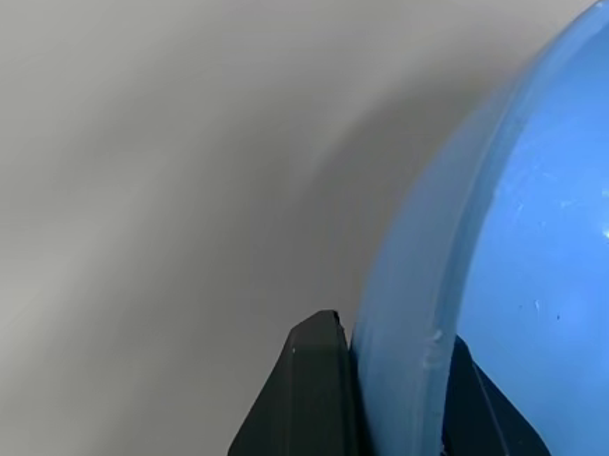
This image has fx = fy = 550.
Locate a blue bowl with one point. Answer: x=577, y=294
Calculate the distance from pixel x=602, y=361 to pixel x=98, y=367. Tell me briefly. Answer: The real-world distance between pixel x=602, y=361 and pixel x=98, y=367 is approximately 12.8 cm.
